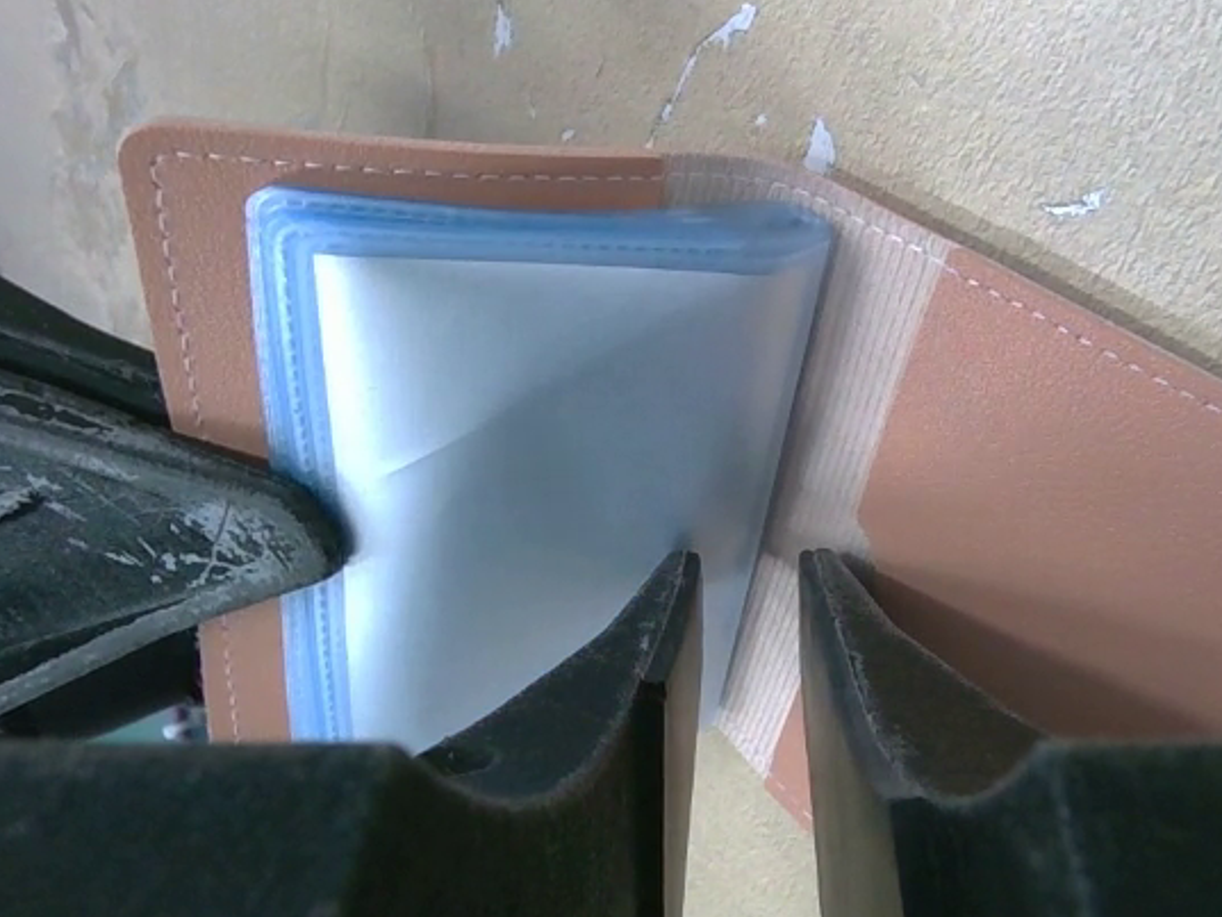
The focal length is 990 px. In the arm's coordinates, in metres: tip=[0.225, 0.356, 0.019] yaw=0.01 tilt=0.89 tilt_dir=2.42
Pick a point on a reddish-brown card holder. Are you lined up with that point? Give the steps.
Reddish-brown card holder: at (1120, 474)
Spot straight below the gripper: (754, 565)
Offset right in the image ≈ 0.052 m
Offset up in the image ≈ 0.026 m
Image right, in the arm's axes = (cos(yaw), sin(yaw)) = (cos(0.01), sin(0.01)) = (1.000, 0.010)
Image up, in the arm's axes = (-sin(yaw), cos(yaw)) = (-0.010, 1.000)
Move = offset right × image right + offset up × image up = 0.052 × (1.000, 0.010) + 0.026 × (-0.010, 1.000) = (0.052, 0.027) m
New position = tip + move = (0.225, 0.356) + (0.052, 0.027) = (0.277, 0.383) m
Distance to move = √(0.052² + 0.027²) = 0.059 m
Lined up (within 0.02 m)? 0.059 ≥ 0.02, so no
